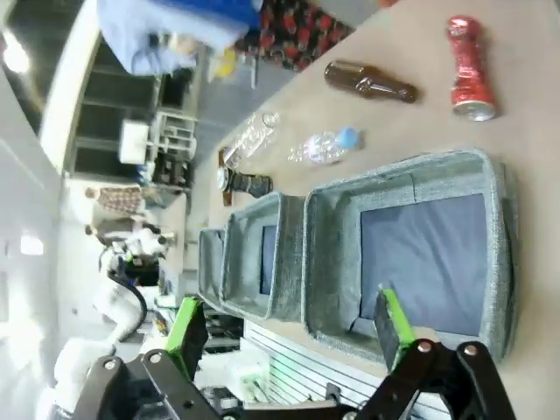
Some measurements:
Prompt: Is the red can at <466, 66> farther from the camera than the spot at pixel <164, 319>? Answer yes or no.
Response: No.

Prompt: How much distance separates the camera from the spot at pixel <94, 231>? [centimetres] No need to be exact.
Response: 455 cm.

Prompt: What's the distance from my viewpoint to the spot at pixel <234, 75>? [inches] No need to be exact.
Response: 148 in.

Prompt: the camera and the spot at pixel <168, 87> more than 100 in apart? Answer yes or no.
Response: Yes.

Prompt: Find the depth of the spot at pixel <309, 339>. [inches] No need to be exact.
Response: 23 in.

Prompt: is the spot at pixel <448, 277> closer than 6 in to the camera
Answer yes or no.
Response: No.

